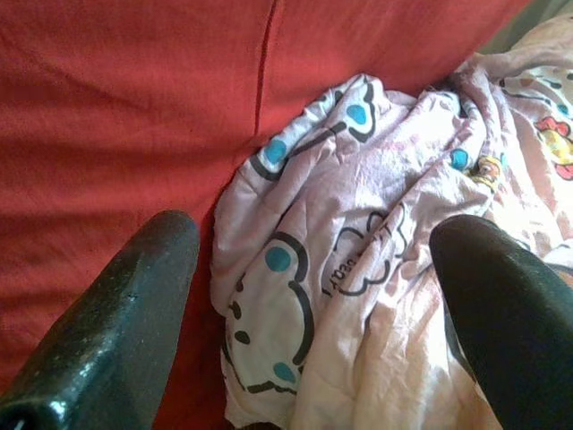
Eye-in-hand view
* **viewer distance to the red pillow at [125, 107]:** 167 mm
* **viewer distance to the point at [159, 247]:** 80 mm
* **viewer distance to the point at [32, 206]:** 170 mm
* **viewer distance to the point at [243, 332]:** 407 mm
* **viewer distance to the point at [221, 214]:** 371 mm
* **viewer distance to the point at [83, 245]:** 226 mm
